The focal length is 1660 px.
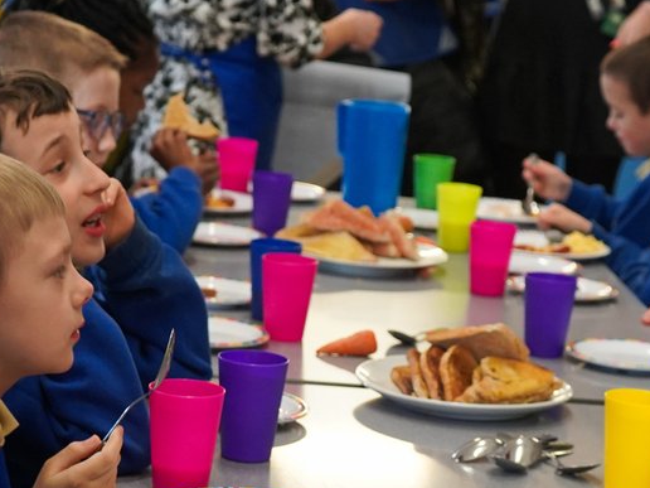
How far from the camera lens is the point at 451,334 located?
2142mm

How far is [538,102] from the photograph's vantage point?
5245 millimetres

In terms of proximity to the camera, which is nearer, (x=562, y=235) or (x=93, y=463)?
(x=93, y=463)

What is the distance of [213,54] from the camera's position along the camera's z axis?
14.1ft

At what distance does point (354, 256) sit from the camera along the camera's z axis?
2.95 meters

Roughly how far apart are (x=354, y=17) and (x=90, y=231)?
2405mm

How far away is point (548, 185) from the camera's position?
154 inches

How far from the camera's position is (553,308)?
7.94ft

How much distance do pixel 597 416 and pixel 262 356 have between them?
0.52 meters

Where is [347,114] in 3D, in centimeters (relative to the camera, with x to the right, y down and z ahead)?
(5, -27, 355)

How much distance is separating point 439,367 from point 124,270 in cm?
45

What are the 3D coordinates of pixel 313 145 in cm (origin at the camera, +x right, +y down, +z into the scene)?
(-4, -30, 509)

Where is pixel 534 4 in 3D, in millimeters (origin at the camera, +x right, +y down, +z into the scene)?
(649, -739, 5172)

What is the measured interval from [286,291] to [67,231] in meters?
0.62

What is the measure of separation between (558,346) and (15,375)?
0.96m

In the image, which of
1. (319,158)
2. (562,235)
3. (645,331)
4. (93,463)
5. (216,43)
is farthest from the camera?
(319,158)

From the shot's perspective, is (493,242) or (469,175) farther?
(469,175)

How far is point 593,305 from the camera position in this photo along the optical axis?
289 centimetres

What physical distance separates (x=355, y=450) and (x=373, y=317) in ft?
2.37

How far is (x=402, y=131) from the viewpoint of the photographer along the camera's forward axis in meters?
3.48

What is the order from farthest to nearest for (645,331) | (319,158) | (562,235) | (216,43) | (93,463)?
1. (319,158)
2. (216,43)
3. (562,235)
4. (645,331)
5. (93,463)

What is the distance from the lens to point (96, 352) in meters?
2.03

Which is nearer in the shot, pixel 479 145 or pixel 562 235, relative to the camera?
pixel 562 235
